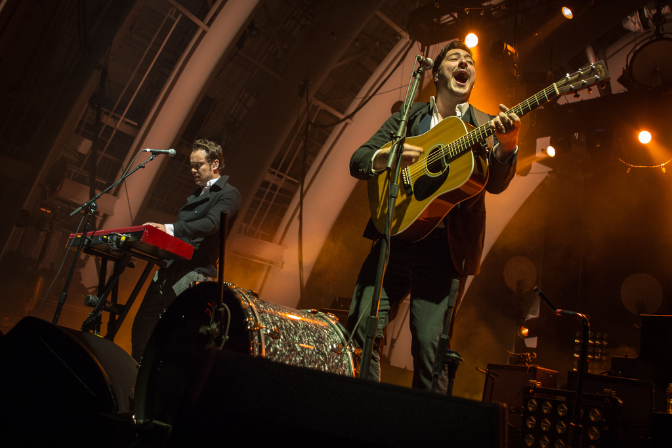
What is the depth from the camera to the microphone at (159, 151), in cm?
351.8
